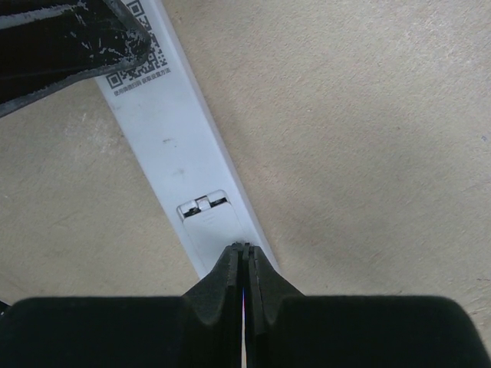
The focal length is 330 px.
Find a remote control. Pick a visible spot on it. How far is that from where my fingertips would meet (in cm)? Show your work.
Where the fingertips would meet: at (244, 247), depth ≈ 14.8 cm
Remote control: at (173, 146), depth ≈ 14.0 cm
Ahead = object depth - fingertip depth = 14.0 - 14.8 = -0.8 cm
Right of the fingertips ≈ -3.0 cm
Down from the fingertips ≈ -4.4 cm
Straight-line distance = √(ahead² + right² + down²) = √((-0.8)² + (-3.0)² + (-4.4)²) = 5.4 cm
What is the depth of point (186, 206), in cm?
14.7
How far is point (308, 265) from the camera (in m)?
0.18
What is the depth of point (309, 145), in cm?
16.1
